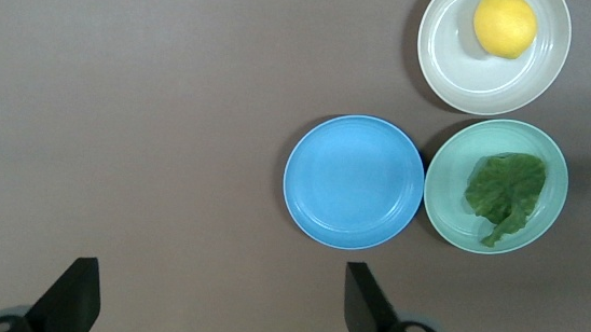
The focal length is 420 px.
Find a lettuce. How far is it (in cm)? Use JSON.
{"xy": [507, 191], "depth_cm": 58.0}
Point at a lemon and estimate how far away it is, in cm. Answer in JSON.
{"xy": [506, 24], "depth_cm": 50.3}
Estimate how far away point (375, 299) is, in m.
0.121
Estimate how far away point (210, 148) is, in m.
0.613
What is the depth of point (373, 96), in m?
0.589
